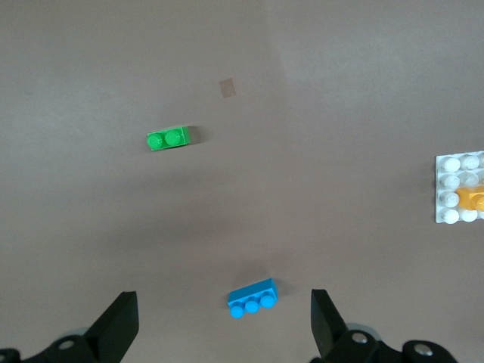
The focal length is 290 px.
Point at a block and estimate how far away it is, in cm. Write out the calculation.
Location: (247, 299)
Endpoints: (229, 307), (277, 291)
Apparent size = √((277 − 229)² + (307 − 291)²) = 51 px
True size ≈ 9.8 cm
Depth = focal length × true size / apparent size = 290 × 9.8 / 51 = 55.7 cm
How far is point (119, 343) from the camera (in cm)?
13.7
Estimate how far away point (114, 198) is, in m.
0.577
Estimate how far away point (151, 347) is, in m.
0.650
